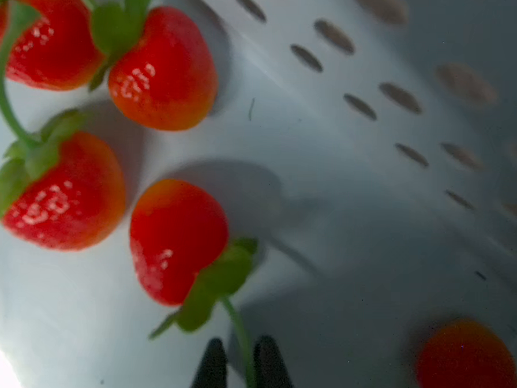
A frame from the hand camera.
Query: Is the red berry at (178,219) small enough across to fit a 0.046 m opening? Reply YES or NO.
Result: YES
